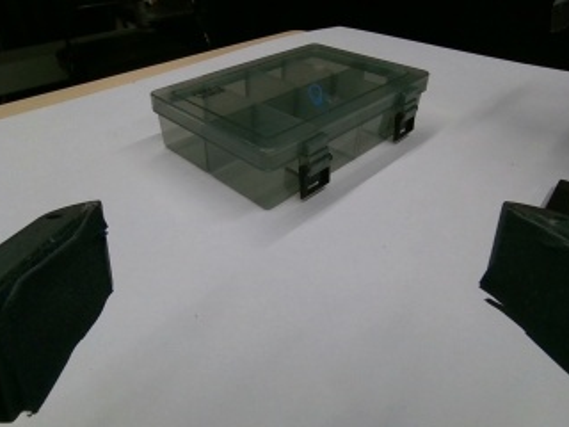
1. the surface at 255,159 or the surface at 4,360 nearer to camera
the surface at 4,360
2. What distance is the surface at 461,221 from the camera at, in centimeters? Write numbers in words.
twenty-five centimetres
3. Give me the range from the camera to the surface at 40,127. (Unit: centimeters) Write numbers in words.
thirty-five centimetres
4. Pick the nearer of the surface at 358,232 and the surface at 66,408.
the surface at 66,408
5. Can you tell how far the surface at 377,363 is from the camera, in centimeters? Write numbers in words.
seventeen centimetres
